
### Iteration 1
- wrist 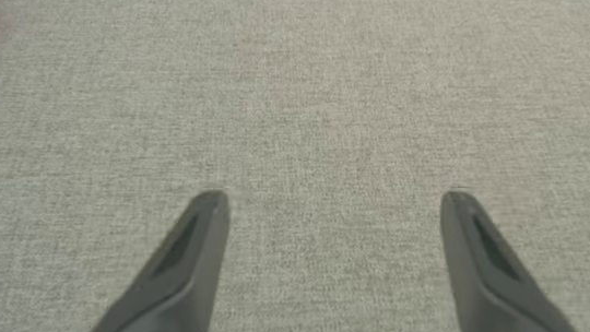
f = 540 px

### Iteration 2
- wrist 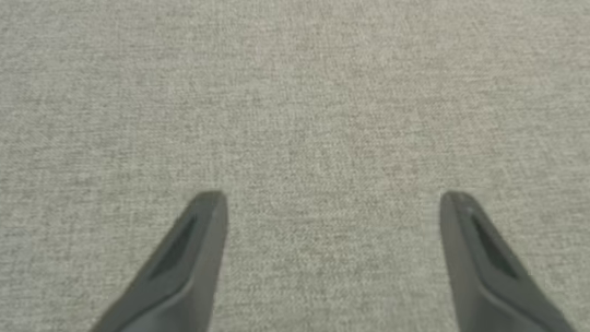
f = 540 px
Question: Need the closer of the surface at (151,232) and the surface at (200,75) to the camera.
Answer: surface at (151,232)

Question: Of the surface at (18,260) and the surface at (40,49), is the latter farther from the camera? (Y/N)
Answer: Y

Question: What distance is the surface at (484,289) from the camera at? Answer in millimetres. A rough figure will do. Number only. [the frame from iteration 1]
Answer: 79

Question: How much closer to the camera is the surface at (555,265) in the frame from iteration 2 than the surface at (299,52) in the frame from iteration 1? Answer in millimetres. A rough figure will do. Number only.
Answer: 88

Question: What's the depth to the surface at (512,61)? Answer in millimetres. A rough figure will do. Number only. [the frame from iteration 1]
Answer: 229

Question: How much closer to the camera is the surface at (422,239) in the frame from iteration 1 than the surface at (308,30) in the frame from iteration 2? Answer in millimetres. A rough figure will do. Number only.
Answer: 46

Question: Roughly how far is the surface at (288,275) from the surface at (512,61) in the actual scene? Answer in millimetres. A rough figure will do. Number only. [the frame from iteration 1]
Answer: 143

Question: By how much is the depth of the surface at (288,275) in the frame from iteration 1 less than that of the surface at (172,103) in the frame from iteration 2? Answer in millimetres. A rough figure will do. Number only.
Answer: 25

